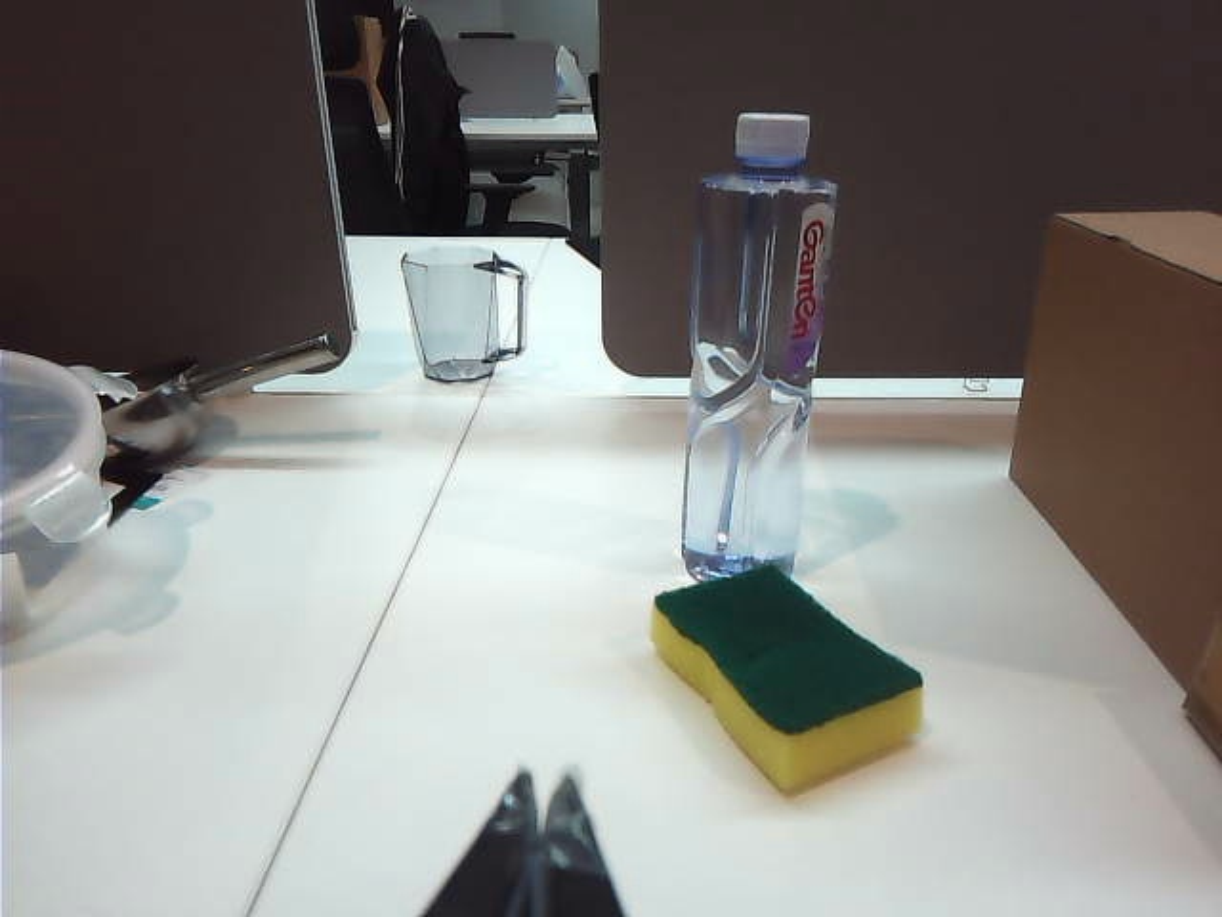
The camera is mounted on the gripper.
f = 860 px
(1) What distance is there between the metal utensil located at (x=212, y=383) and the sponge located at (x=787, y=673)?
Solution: 0.448 meters
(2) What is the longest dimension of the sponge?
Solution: 0.104 meters
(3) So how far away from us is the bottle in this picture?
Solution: 0.401 meters
